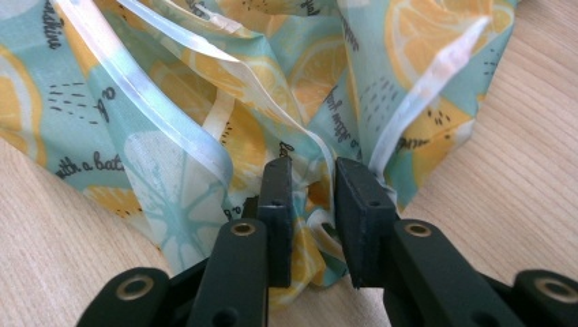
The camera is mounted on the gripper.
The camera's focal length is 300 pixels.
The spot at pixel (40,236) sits 107 mm from the camera.
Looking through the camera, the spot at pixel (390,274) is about 70 mm away.
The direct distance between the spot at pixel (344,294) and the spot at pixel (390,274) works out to 27 mm.
